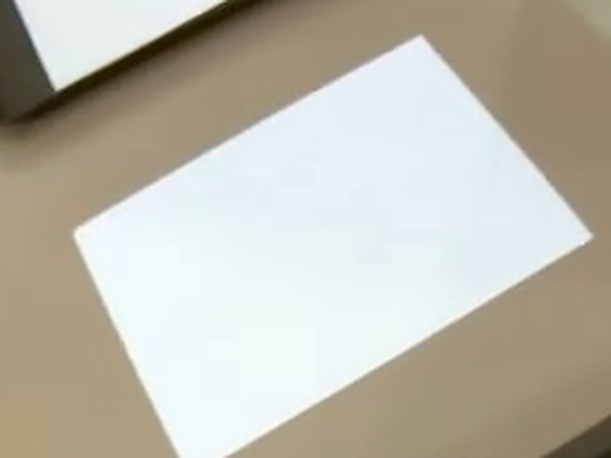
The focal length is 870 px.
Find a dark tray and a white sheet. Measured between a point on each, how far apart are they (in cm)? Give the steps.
Dark tray: at (5, 77), depth ≈ 61.9 cm
White sheet: at (346, 229), depth ≈ 50.7 cm
Offset across the image ≈ 27.8 cm
Depth offset = 61.9 − 50.7 = 11.2 cm
Total distance = √(offset across the image² + depth offset²) = √(27.8² + 11.2²) = 30.0 cm
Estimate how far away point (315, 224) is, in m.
0.514
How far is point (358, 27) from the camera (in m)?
0.564
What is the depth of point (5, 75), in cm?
61.9
